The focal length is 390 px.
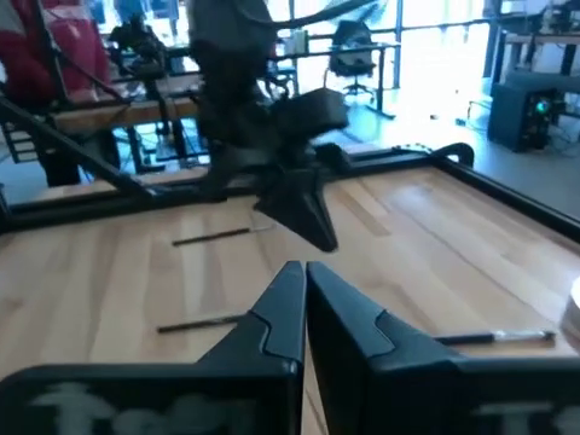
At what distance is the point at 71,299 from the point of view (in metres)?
0.422

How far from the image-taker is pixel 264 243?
510mm

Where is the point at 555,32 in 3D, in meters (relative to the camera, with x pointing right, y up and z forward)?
(2.150, 1.504, 3.253)

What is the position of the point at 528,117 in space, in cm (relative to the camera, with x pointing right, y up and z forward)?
(185.5, 77.6, 312.1)

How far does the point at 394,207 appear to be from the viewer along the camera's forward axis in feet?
1.904

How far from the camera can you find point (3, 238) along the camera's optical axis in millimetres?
565

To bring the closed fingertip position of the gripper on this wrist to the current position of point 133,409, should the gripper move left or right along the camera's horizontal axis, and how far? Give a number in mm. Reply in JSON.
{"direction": "left", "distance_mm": 19}

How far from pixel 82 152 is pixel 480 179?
601mm

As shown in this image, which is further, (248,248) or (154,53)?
(154,53)

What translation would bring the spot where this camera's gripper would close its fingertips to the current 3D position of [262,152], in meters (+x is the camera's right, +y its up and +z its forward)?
(-0.027, 0.069, 0.201)

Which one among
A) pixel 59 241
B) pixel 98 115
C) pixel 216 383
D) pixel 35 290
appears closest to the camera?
pixel 216 383

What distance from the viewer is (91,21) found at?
1.571 metres

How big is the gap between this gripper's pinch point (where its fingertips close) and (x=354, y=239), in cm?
40.2

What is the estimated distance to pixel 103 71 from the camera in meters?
1.624

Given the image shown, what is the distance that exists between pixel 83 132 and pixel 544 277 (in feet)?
5.047

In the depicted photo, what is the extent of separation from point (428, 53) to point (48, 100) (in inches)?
157.23

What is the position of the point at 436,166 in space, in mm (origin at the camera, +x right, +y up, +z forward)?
(261, 92, 713)

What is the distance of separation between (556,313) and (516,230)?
0.523 ft

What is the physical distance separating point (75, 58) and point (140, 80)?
27.8 centimetres

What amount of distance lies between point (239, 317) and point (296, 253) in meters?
0.129

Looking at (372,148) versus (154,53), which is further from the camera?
(154,53)

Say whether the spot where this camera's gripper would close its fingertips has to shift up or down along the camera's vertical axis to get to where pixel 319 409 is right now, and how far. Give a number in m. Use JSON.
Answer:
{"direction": "down", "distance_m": 0.122}

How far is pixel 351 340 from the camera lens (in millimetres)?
68

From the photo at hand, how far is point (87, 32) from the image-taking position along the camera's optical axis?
1547mm

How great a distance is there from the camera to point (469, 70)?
13.982 ft

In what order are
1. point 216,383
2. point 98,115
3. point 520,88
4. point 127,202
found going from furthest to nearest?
point 520,88
point 98,115
point 127,202
point 216,383

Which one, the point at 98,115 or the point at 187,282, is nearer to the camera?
the point at 187,282
